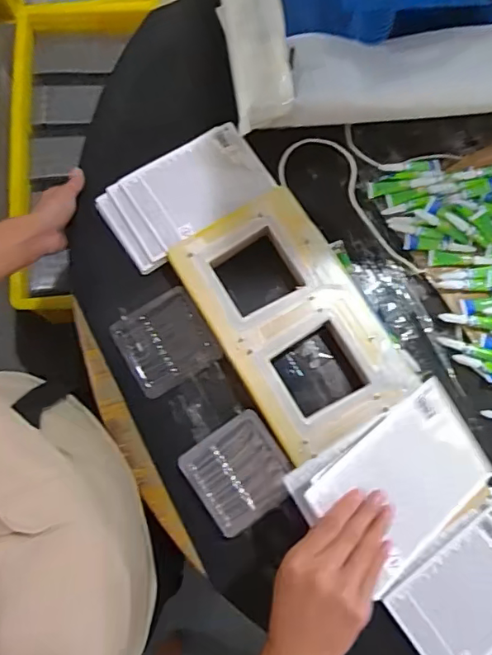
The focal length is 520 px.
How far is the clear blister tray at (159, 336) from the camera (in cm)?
62.4
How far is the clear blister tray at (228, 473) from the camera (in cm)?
58.6
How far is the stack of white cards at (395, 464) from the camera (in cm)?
46.8
